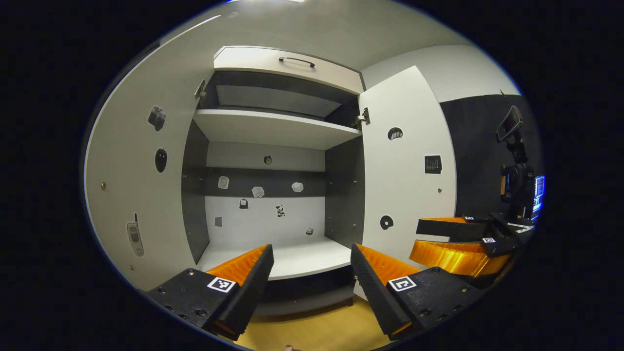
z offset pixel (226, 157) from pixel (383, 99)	2 in
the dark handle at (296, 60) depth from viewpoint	5 in
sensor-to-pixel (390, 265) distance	3 in
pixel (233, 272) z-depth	3 in
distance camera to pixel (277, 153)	8 in
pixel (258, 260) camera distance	4 in
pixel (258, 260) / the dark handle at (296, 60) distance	8 in
